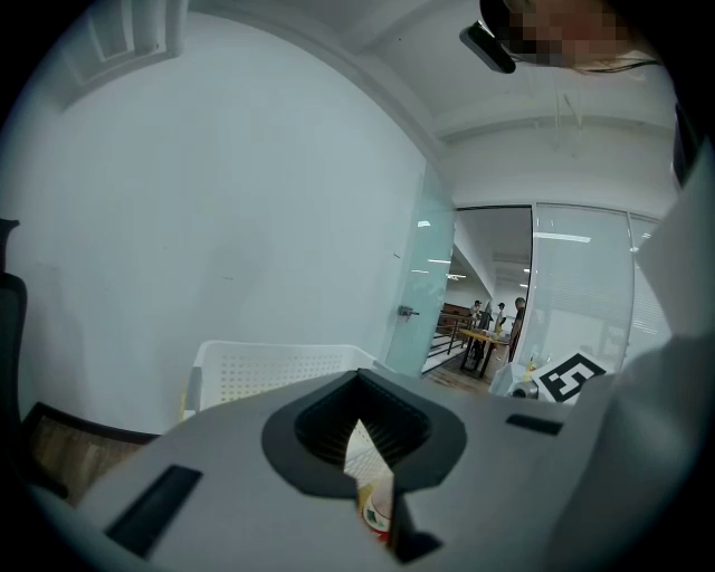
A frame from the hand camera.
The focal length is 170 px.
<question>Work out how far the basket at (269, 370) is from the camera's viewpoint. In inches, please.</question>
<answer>roughly 12.2 in</answer>
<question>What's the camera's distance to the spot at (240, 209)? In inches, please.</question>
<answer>roughly 23.5 in</answer>
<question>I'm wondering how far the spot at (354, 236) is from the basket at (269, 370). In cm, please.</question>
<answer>roughly 86.6 cm</answer>
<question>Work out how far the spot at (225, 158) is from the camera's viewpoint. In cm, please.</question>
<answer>roughly 49.6 cm</answer>
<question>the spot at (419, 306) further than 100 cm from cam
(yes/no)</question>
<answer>yes</answer>
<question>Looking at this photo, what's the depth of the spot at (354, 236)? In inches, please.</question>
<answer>roughly 39.7 in</answer>
